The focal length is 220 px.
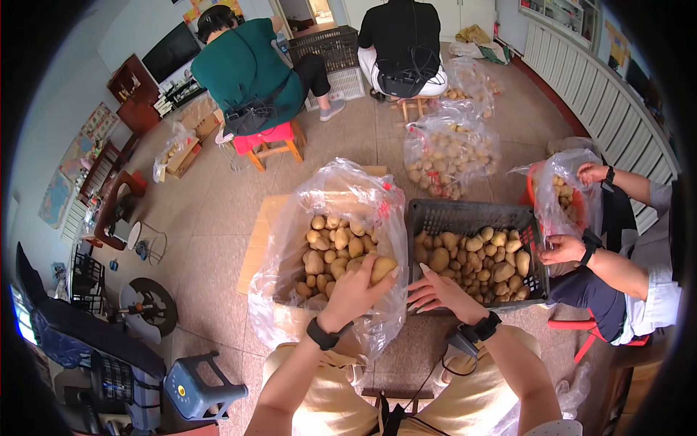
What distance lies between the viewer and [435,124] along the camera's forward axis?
102.7 cm

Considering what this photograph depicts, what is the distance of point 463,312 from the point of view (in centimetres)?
31.6

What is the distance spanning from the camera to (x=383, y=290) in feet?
1.132

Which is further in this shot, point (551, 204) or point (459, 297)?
point (551, 204)

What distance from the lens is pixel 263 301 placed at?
598mm

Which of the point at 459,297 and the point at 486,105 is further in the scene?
the point at 486,105

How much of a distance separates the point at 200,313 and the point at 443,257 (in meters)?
1.196

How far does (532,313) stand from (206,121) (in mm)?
2661

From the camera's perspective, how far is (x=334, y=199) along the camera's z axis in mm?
757

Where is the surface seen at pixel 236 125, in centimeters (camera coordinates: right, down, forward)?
(-50.1, -47.7, 84.8)

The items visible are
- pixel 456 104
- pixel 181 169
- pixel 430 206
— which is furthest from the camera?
pixel 181 169

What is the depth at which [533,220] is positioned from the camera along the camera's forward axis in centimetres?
58.9

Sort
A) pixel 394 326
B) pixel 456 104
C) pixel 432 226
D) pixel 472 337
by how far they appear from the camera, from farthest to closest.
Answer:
pixel 456 104 → pixel 432 226 → pixel 394 326 → pixel 472 337

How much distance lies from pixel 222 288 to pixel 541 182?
1.451m

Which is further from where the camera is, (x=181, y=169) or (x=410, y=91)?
(x=181, y=169)

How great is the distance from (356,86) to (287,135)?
2.468 feet

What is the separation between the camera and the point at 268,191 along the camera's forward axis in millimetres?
1204

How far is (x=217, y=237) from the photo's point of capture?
3.748 feet

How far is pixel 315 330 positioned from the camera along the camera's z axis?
0.313 m

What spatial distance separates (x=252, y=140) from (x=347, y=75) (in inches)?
32.12

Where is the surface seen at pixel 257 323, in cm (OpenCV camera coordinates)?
(-26.2, 27.6, 58.0)

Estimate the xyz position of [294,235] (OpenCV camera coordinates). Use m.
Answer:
(-0.169, 0.017, 0.707)

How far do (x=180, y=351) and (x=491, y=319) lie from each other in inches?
53.87
